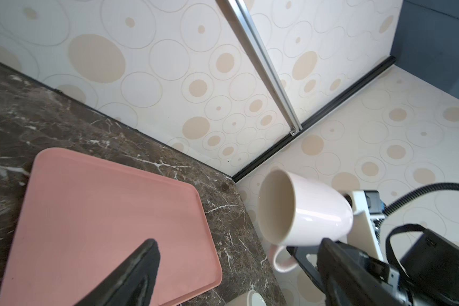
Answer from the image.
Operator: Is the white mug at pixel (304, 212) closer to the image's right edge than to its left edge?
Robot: Yes
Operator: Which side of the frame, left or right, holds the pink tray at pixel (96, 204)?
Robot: Left
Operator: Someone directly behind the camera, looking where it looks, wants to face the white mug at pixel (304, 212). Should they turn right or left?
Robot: Right
